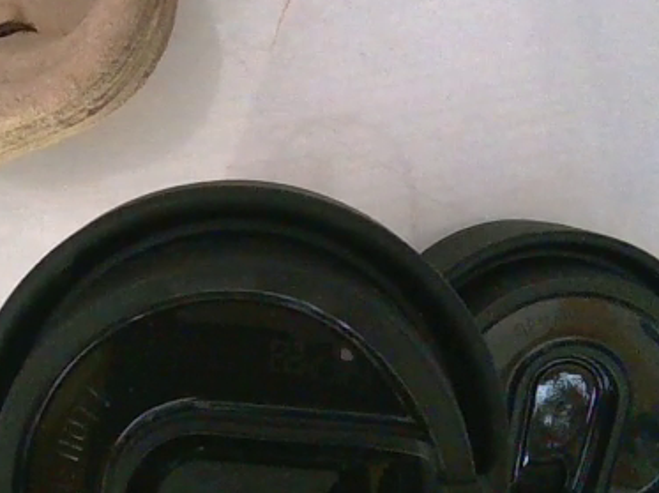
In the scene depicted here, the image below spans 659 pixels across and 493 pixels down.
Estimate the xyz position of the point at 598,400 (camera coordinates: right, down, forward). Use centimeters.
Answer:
(6.7, 3.9, 17.9)

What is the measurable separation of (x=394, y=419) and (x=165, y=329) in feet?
0.108

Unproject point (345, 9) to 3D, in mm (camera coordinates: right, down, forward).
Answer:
(4, -70, 212)

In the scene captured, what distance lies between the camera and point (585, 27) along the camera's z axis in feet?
0.711

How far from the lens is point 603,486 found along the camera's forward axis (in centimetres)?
17.8

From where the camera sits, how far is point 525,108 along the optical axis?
0.715ft

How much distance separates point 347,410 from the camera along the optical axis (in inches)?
3.63

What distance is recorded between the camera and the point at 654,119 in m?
0.221

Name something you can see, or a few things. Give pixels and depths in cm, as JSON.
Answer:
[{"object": "table", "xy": [536, 27], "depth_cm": 21.6}, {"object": "loose lid", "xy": [598, 380], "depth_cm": 17.9}]

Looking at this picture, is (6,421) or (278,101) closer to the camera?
(6,421)

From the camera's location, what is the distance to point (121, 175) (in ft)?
0.695

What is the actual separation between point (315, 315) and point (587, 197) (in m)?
0.156

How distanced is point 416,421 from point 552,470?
0.103 meters

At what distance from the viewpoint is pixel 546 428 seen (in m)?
0.179

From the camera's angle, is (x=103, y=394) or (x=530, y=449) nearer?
(x=103, y=394)

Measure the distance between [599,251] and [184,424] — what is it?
0.132 meters

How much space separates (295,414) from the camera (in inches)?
3.59

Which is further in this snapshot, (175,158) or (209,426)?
(175,158)
